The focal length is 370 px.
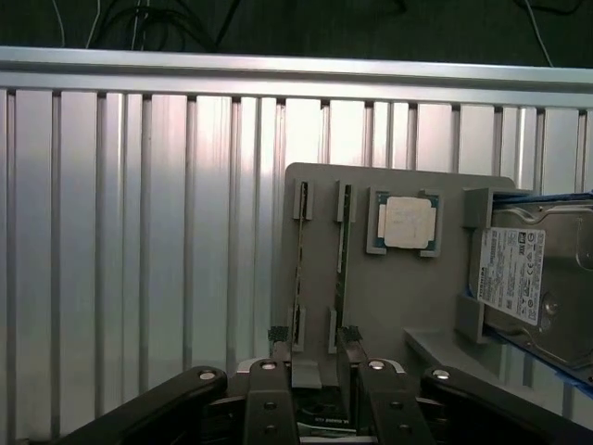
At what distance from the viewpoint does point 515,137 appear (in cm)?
33.3

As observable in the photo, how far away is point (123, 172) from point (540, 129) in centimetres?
38.6

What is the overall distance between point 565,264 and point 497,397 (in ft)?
0.547

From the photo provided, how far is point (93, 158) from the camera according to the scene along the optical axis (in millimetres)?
324

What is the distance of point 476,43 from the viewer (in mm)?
1163

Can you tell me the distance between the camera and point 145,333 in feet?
1.075

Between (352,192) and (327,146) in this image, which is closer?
(352,192)

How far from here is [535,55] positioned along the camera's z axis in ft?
3.859

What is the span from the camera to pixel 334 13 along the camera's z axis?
114.2cm

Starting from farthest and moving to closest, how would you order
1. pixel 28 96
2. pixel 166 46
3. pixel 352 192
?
pixel 166 46 > pixel 28 96 > pixel 352 192

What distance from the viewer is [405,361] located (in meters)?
0.327

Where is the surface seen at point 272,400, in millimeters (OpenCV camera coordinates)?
(-5, 41, 86)

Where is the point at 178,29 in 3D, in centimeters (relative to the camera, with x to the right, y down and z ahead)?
(-36.9, -62.3, 113.8)

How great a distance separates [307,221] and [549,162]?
23.3 centimetres

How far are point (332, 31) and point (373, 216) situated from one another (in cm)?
102.6

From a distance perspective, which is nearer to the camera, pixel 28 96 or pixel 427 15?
pixel 28 96

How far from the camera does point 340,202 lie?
11.85 inches

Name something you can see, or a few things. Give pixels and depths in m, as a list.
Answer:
- grey holder [398, 311]: 0.326 m
